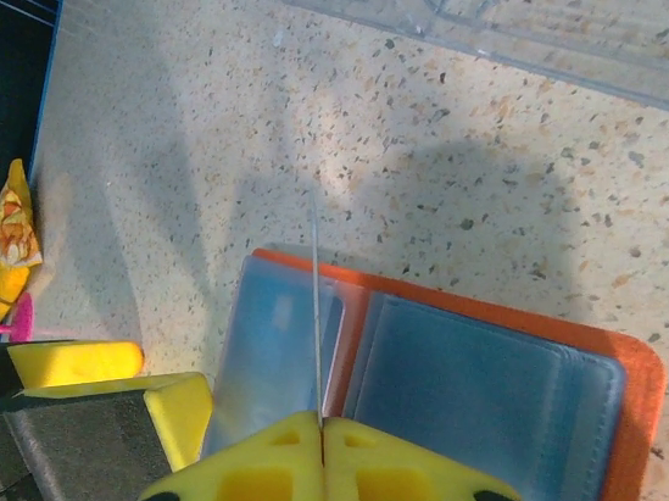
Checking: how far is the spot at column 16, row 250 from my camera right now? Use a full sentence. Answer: The spot at column 16, row 250 lies at roughly 17.5in from the camera.
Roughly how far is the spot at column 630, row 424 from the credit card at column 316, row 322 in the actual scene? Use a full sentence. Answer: The spot at column 630, row 424 and the credit card at column 316, row 322 are 3.4in apart.
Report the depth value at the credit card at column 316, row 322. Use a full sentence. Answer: Relative to the camera, the credit card at column 316, row 322 sits at a depth of 5.9in.
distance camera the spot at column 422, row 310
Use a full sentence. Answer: The image puts the spot at column 422, row 310 at a depth of 5.1in.
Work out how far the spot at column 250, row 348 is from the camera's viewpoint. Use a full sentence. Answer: Relative to the camera, the spot at column 250, row 348 sits at a depth of 6.9in.
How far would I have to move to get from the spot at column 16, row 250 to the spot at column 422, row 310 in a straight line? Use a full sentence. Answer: A straight line from the spot at column 16, row 250 to the spot at column 422, row 310 would be 18.0in long.
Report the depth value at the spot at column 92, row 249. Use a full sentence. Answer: The camera's distance to the spot at column 92, row 249 comes out to 13.8in.
